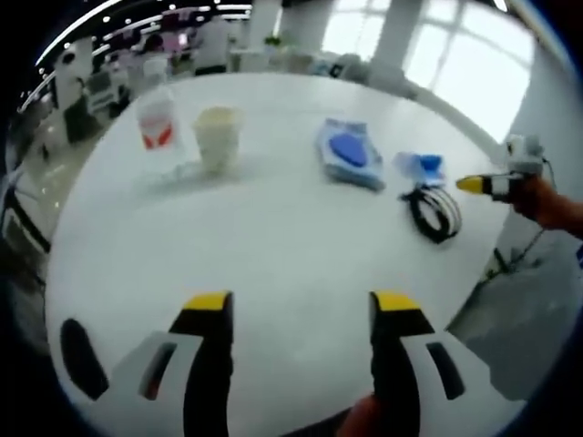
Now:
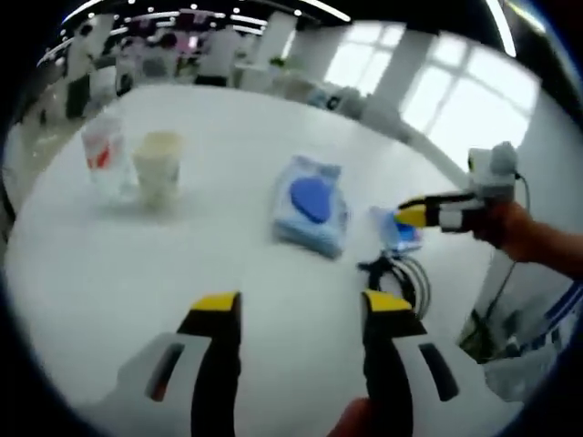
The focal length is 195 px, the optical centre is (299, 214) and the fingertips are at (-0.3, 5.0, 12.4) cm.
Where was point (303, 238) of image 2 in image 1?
[353, 176]
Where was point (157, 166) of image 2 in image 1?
[222, 134]
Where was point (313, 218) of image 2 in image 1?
[355, 163]
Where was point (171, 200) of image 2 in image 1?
[231, 168]
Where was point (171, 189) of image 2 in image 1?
[232, 157]
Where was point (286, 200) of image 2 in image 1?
[330, 151]
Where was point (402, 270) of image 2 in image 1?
[433, 198]
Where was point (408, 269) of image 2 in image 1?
[438, 197]
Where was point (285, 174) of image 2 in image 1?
[322, 132]
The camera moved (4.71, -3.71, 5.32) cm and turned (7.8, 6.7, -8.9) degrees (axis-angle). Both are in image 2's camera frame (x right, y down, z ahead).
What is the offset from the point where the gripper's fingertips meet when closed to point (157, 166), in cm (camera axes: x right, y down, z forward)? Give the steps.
Same point in image 1: (222, 134)
Lens distortion: too large to triangulate
Depth by eye ≈ 16.2 cm
Right of the camera ≈ -15.1 cm
Down from the camera ≈ -5.1 cm
Offset = (right, down, depth) - fingertips = (-15.1, -5.1, 16.2) - (-0.3, 5.0, 12.4) = (-14.8, -10.1, 3.8) cm
Between the fingers? no
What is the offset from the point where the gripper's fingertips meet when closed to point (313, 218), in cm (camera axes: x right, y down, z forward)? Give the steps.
Same point in image 1: (355, 163)
Lens distortion: too large to triangulate
Depth by eye ≈ 28.3 cm
Right of the camera = (x - centre x) * depth / focal length = (313 - 299) * 28.3 / 195 = 2.0 cm
Down from the camera = (y - centre y) * depth / focal length = (218 - 214) * 28.3 / 195 = 0.6 cm
Offset = (right, down, depth) - fingertips = (2.0, 0.6, 28.3) - (-0.3, 5.0, 12.4) = (2.3, -4.4, 15.9) cm
Between the fingers? no
